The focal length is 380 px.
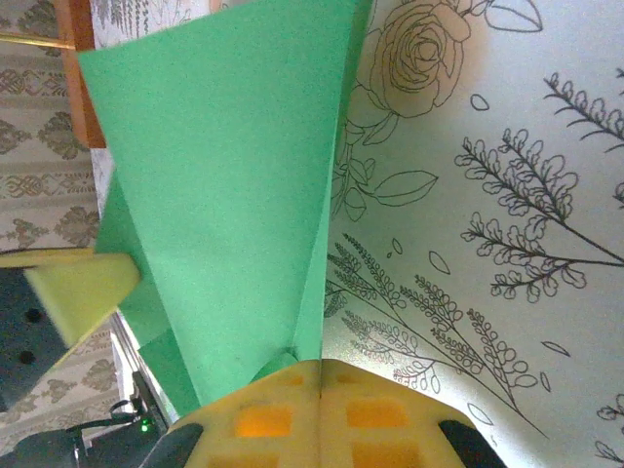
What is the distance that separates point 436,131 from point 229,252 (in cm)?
6.2

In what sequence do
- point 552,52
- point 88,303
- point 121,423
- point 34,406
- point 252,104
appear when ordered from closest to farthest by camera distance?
point 552,52 → point 252,104 → point 88,303 → point 121,423 → point 34,406

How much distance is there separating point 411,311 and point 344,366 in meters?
0.027

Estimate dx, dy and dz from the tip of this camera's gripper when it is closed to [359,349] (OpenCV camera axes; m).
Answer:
(0.013, 0.001, 0.028)

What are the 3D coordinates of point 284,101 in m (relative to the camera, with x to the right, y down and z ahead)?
(-0.007, -0.030, 0.086)

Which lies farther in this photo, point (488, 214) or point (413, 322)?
point (413, 322)

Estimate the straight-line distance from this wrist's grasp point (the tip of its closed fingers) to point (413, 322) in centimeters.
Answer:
2.9

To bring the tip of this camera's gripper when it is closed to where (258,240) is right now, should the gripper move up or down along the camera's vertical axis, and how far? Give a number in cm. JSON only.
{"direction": "up", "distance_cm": 3.4}

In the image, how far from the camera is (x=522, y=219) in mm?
75

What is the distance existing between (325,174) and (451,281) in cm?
3.9

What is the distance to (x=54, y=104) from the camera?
0.530 meters

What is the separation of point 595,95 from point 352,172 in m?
0.061

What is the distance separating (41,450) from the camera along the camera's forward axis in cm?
35.5

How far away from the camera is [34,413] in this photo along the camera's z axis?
629 millimetres

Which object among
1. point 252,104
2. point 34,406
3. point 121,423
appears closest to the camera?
point 252,104

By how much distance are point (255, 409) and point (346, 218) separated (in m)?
0.063

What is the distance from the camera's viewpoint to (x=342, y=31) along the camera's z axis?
3.16 inches

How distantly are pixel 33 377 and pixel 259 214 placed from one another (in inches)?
4.94

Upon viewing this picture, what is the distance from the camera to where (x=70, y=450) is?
1.206ft

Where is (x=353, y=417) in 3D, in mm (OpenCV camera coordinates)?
(7, 35, 71)

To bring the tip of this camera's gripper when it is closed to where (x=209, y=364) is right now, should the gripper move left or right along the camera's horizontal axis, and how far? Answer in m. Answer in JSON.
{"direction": "left", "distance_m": 0.037}

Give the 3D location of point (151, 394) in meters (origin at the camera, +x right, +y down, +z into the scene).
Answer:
(-0.195, 0.192, 0.452)

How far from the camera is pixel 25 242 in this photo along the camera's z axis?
0.554 meters

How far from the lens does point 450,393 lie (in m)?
0.096

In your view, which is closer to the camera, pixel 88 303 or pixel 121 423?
pixel 88 303

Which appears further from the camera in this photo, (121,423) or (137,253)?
(121,423)

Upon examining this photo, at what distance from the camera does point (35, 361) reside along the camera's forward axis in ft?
0.485
